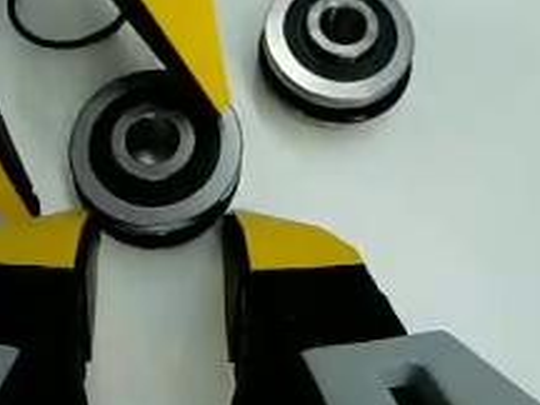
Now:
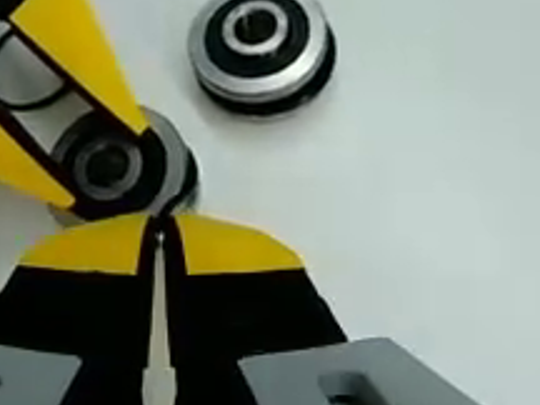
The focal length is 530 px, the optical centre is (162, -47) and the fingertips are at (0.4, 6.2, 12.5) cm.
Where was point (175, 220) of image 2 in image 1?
[234, 215]
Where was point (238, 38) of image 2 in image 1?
[323, 32]
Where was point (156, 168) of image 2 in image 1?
[207, 156]
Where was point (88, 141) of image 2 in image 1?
[134, 104]
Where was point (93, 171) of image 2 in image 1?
[135, 141]
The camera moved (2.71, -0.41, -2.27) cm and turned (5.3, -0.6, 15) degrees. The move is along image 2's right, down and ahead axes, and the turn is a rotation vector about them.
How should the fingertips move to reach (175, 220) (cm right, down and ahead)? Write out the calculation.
In image 1: (234, 215)
Lens distortion: too large to triangulate
Depth ~ 10.2 cm
Right of the camera ~ 0.3 cm
Down from the camera ~ 5.6 cm
Offset = (right, down, depth) - fingertips = (0.3, 5.6, 10.2) - (0.4, 6.2, 12.5) = (-0.1, -0.6, -2.3) cm
Between the fingers? yes
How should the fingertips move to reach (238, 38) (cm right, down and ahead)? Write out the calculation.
In image 1: (323, 32)
Lens distortion: small
With the camera's turn undone = (323, 32) rotated by (-5.3, 0.6, -15) degrees = (353, 36)
Disparity in x = 353 - 238 = 115 px
Pixels from centre = 353 - 162 = 191 px
Depth = (focal length * move right - pixels from centre * move ahead) / disparity = (530 * 2.71 - 191 * (-2.27)) / 115 = (1436.3 - (-433.57)) / 115 = 1869.87 / 115 = 16.3 cm
Right of the camera = (x - centre x) * depth / focal length = (238 - 162) * 16.3 / 530 = 2.3 cm
Down from the camera = (y - centre y) * depth / focal length = (38 - (-47)) * 16.3 / 530 = 2.6 cm
Offset = (right, down, depth) - fingertips = (2.3, 2.6, 16.3) - (0.4, 6.2, 12.5) = (1.9, -3.6, 3.8) cm
Between the fingers? no
